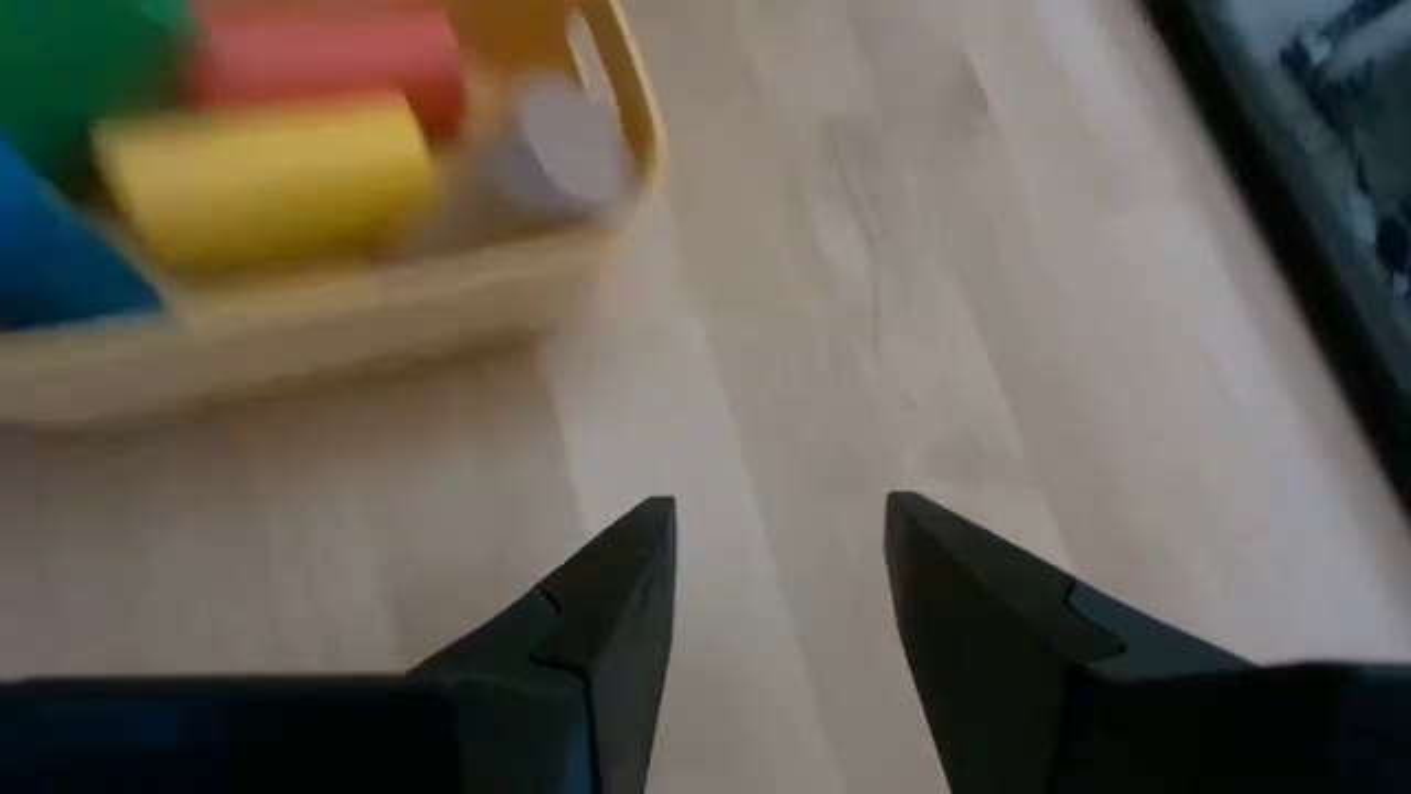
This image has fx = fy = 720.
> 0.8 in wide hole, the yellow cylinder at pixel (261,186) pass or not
no
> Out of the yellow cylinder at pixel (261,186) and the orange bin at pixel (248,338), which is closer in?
orange bin
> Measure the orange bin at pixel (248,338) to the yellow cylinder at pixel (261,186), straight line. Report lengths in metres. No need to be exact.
0.05
